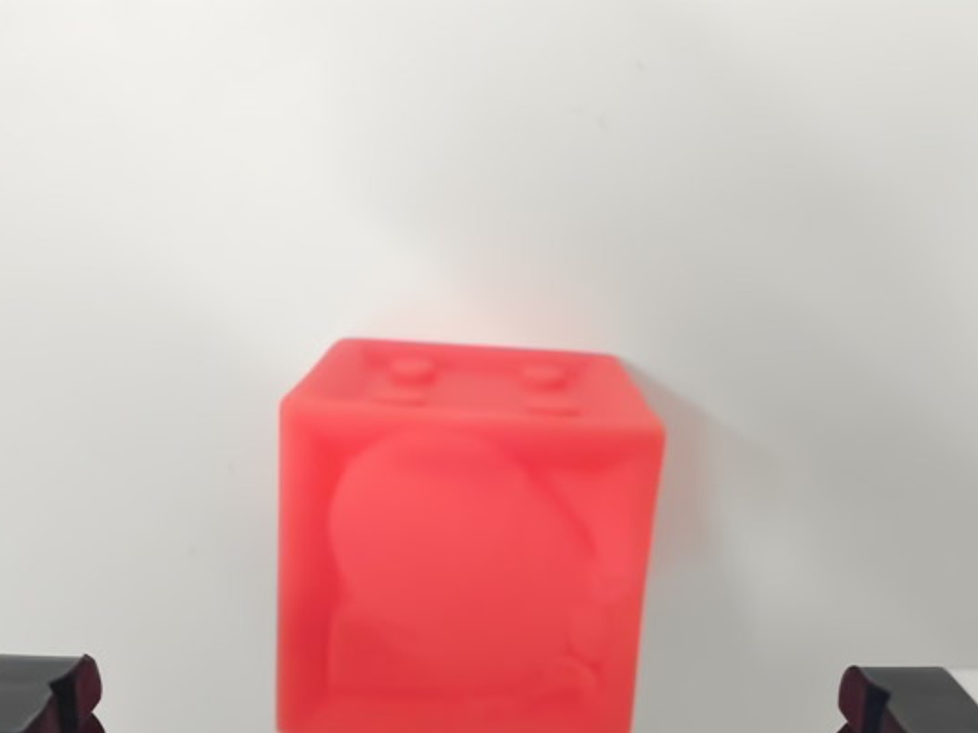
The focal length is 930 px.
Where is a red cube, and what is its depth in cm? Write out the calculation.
Location: (467, 499)
Edges: (281, 535), (647, 556)
Span in pixels = sqrt((647 - 281)^2 + (556 - 535)^2) = 367 px
Physical span: about 5.3 cm
Depth = focal length * physical span / span in pixels = 930 * 5.3 / 367 = 13.4 cm
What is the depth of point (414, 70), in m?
0.16
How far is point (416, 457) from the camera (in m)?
0.13
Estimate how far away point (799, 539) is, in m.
0.19
